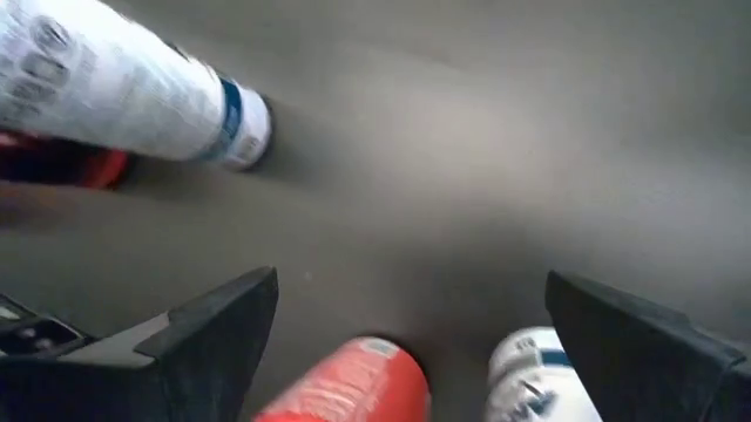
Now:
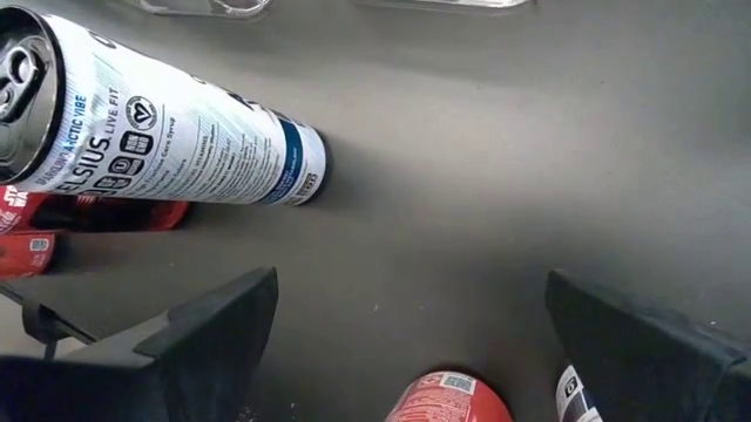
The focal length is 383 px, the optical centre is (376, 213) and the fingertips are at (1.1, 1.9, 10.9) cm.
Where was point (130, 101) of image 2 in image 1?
[37, 20]
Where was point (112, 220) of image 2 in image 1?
[36, 169]
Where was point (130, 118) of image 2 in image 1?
[37, 40]
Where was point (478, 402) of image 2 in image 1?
[395, 366]
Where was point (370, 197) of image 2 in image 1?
[314, 169]
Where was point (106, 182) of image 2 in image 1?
[11, 108]
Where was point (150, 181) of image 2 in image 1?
[65, 115]
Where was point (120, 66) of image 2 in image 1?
out of view
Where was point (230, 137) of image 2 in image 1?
[157, 82]
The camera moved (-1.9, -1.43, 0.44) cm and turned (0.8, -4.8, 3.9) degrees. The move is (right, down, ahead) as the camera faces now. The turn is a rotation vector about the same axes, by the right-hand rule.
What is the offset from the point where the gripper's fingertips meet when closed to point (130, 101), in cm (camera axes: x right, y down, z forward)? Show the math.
Match in image 1: (37, 20)
Lens distortion: small
With the camera's turn undone = (37, 20) rotated by (-0.8, 4.8, -3.9) degrees = (81, 60)
Parallax in x = 81 - 130 = -49 px
Pixels from centre = 81 - 376 = -295 px
Depth = (focal length · move right - pixels from centre · move ahead) / parallax = (383 · (-1.9) - (-295) · 0.44) / (-49) = (-727.7 - (-129.8)) / (-49) = -597.9 / (-49) = 12.2 cm
Right of the camera = (x - centre x) · depth / focal length = (130 - 376) · 12.2 / 383 = -7.8 cm
Down from the camera = (y - centre y) · depth / focal length = (101 - 213) · 12.2 / 383 = -3.6 cm
Offset = (right, down, depth) - fingertips = (-7.8, -3.6, 12.2) - (1.1, 1.9, 10.9) = (-8.9, -5.5, 1.3) cm
Would closing now pinch that exact spot? no
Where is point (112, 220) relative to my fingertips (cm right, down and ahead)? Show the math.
Match in image 1: (36, 169)
Lens distortion: small
With the camera's turn undone = (36, 169) rotated by (-0.8, 4.8, -3.9) degrees = (88, 198)
Parallax in x = 88 - 112 = -24 px
Pixels from centre = 88 - 376 = -288 px
Depth = (focal length · move right - pixels from centre · move ahead) / parallax = (383 · (-1.9) - (-288) · 0.44) / (-24) = (-727.7 - (-126.72)) / (-24) = -600.98 / (-24) = 25.0 cm
Right of the camera ≈ -17.5 cm
Down from the camera ≈ 0.5 cm
Offset = (right, down, depth) - fingertips = (-17.5, 0.5, 25.0) - (1.1, 1.9, 10.9) = (-18.6, -1.4, 14.1) cm
Would closing now pinch that exact spot? no
